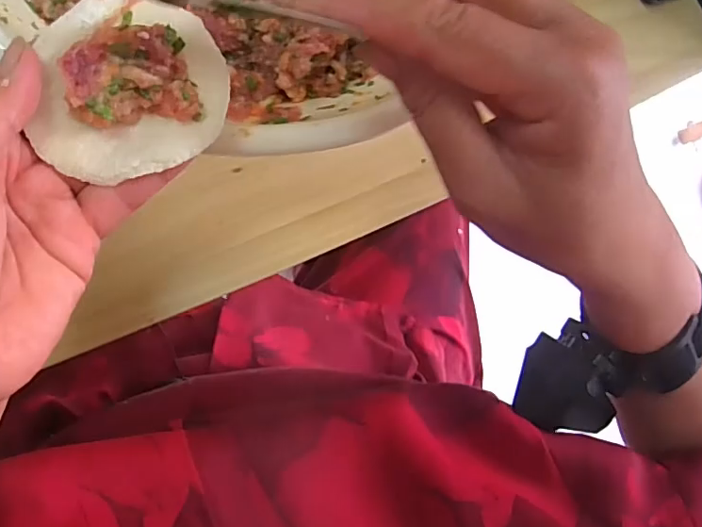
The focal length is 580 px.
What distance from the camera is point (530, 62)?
5.82 inches

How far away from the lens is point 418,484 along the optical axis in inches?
8.04

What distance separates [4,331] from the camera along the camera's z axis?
155mm

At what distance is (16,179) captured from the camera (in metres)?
0.17

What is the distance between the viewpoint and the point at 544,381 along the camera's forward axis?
0.811ft

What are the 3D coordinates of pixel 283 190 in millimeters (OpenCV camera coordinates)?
(-38, -42, 329)

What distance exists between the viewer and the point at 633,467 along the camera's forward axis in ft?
0.73

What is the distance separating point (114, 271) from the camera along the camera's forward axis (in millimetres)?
306

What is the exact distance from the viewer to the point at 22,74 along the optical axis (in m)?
0.15

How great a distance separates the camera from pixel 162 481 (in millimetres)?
197

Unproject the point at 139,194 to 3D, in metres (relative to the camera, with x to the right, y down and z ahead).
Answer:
(-0.071, -0.024, 0.187)
